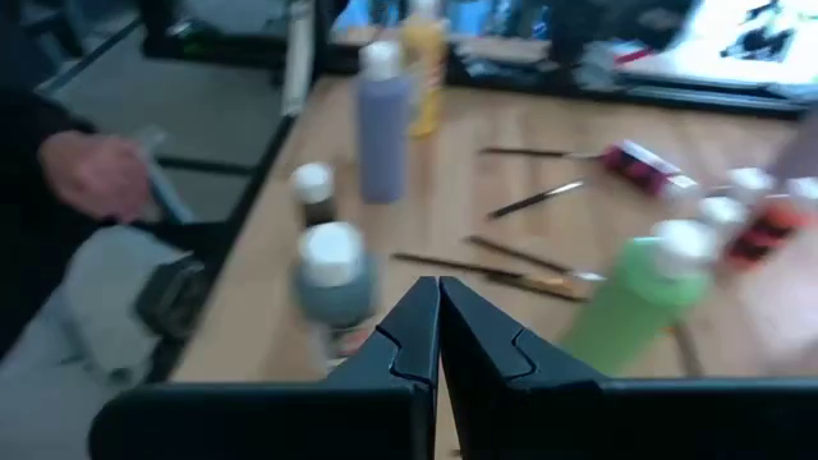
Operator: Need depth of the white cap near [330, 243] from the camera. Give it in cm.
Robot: Approx. 21.0 cm.
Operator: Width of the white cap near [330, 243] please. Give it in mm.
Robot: Approx. 32 mm.
